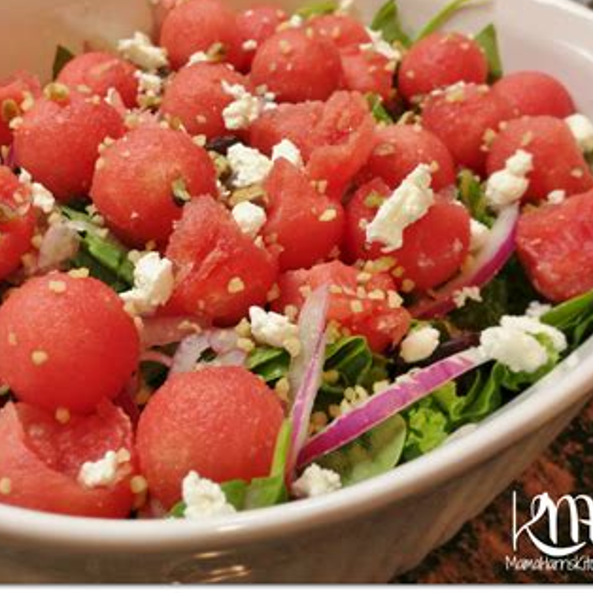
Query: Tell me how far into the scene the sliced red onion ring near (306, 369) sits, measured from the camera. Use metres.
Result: 0.283 m
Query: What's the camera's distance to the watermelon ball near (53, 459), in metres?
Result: 0.265 m
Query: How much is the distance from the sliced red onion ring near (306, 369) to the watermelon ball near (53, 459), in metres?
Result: 0.052 m
